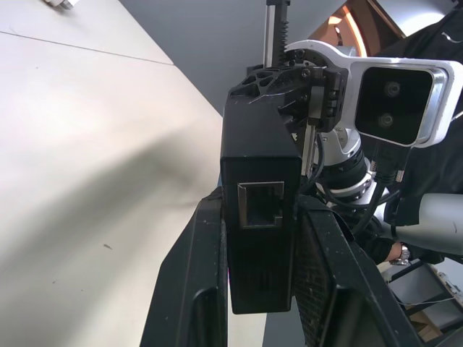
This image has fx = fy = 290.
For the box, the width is 1.8cm.
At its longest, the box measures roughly 7.1cm.
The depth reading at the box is 7.5cm.
